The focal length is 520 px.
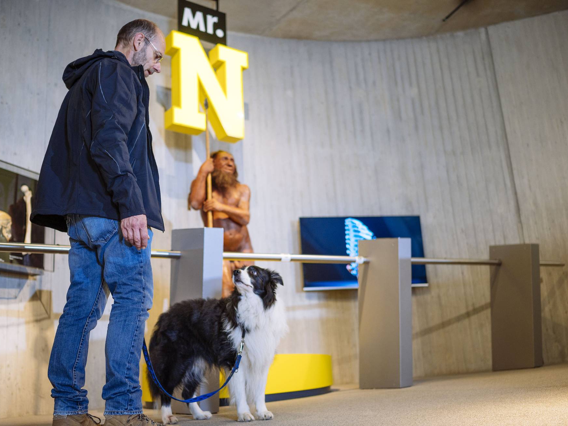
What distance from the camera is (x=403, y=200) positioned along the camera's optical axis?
5861 mm

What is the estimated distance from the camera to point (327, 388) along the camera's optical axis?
3.98 meters

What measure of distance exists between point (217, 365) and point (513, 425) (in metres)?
1.31

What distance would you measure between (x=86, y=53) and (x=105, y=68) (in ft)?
10.1

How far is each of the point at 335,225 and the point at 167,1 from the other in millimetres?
2802

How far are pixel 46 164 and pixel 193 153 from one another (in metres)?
3.44

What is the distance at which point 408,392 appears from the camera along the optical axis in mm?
3125

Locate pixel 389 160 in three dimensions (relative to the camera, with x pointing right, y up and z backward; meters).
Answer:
(1.18, 0.59, -5.96)

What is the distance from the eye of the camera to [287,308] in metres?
5.29

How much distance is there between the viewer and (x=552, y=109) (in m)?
5.65

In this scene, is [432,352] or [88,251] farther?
[432,352]

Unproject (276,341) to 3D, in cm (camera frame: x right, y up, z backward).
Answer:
(-4, -64, -260)

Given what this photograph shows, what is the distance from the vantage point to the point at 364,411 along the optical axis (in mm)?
2354

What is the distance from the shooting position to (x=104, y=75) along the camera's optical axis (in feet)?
5.81

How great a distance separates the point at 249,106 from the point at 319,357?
2.88m

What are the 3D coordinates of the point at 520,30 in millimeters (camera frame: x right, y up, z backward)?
(2605, 2014, -5887)

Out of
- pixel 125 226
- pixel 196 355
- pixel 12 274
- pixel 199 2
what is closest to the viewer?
pixel 125 226

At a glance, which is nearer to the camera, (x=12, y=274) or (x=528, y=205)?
(x=12, y=274)

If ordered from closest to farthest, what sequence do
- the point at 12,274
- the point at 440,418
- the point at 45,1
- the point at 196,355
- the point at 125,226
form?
the point at 125,226, the point at 440,418, the point at 196,355, the point at 12,274, the point at 45,1

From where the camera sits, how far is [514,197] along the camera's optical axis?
5.70 metres

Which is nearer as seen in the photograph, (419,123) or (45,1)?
(45,1)

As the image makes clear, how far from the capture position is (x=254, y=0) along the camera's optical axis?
5.24m

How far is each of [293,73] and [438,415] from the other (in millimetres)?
4535
